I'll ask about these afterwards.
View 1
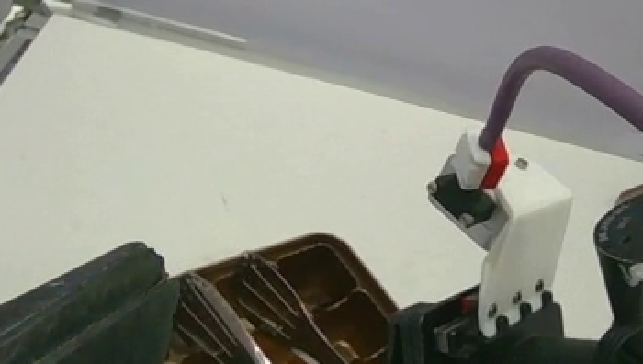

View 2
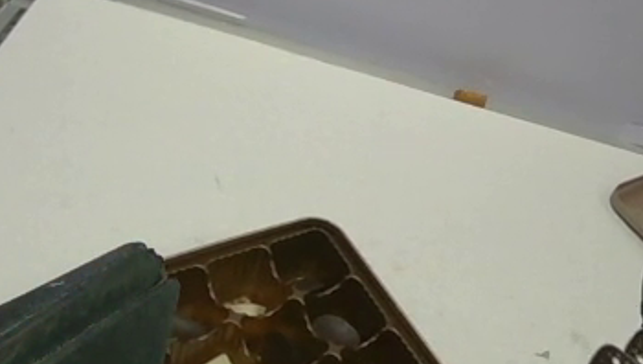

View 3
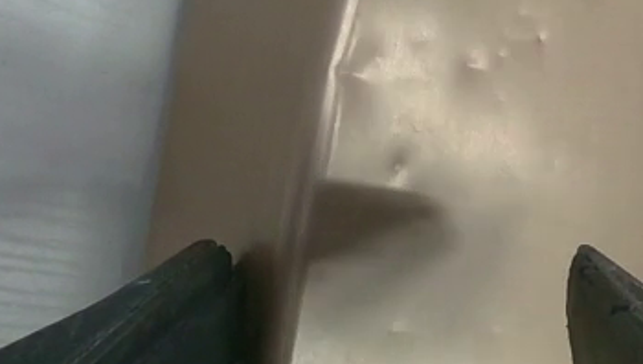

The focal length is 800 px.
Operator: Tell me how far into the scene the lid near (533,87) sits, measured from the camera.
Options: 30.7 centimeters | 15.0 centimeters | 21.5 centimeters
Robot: 15.0 centimeters
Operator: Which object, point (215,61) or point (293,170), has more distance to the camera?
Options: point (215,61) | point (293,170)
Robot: point (215,61)
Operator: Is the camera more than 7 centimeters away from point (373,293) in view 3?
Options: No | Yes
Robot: Yes
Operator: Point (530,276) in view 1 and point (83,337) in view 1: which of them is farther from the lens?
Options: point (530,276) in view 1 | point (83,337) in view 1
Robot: point (530,276) in view 1
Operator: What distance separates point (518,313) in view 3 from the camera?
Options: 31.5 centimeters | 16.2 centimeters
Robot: 16.2 centimeters
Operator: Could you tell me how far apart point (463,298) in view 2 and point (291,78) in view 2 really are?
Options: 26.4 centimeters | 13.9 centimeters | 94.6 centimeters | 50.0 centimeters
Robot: 26.4 centimeters
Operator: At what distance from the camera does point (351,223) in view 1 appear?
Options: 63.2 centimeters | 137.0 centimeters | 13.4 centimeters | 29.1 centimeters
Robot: 63.2 centimeters
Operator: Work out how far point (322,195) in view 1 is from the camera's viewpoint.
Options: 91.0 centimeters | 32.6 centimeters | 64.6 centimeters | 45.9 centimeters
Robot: 64.6 centimeters
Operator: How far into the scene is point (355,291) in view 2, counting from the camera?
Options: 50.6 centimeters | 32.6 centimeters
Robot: 50.6 centimeters
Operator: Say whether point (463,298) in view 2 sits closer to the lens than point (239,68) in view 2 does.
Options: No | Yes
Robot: Yes
